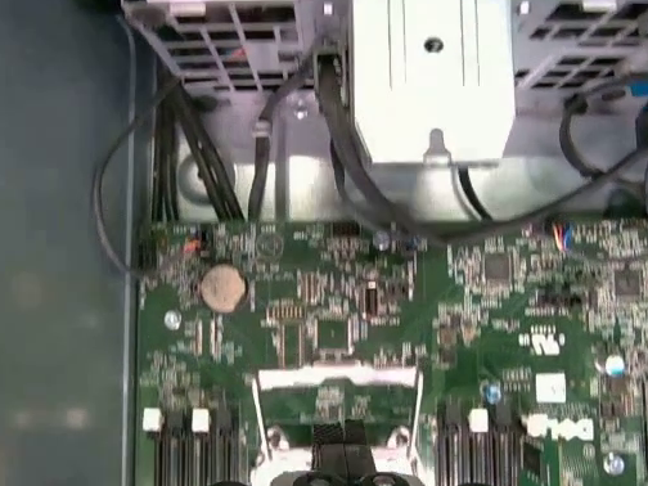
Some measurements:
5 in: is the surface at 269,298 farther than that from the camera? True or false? True.
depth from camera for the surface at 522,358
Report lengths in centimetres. 22.9 cm.
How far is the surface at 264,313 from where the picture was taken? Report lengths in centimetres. 23.0 cm.
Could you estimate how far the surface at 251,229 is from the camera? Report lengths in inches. 9.2 in.
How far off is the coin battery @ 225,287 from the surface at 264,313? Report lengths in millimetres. 21 mm.
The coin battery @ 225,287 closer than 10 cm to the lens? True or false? False.
